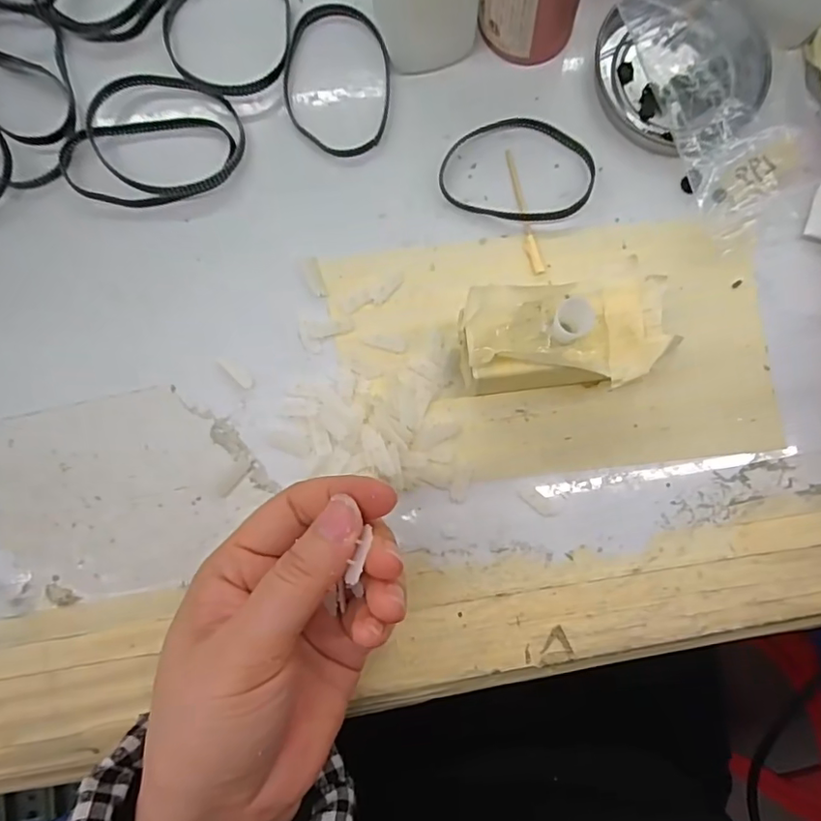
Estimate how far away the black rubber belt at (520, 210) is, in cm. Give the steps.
Opposite edges: (438, 172), (596, 172)
Real size across the view ≈ 7.2 cm
Size in the image = 596 - 438 = 158 px
Focal length ≈ 560 px
Distance from the camera = focal length × real size / size in the image = 560 × 7.2 / 158 = 25.5 cm
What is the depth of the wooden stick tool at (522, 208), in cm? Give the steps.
Opposite edges: (505, 151), (542, 275)
Real size across the view ≈ 5.9 cm
Size in the image = √((542 - 505)² + (275 - 151)²) = 129 px
Distance from the camera = focal length × real size / size in the image = 560 × 5.9 / 129 = 25.6 cm
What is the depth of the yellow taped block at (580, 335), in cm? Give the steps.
Opposite edges: (460, 352), (677, 338)
Real size across the view ≈ 9.0 cm
Size in the image = √((677 - 460)² + (352 - 338)²) = 217 px
Distance from the camera = focal length × real size / size in the image = 560 × 9.0 / 217 = 23.2 cm
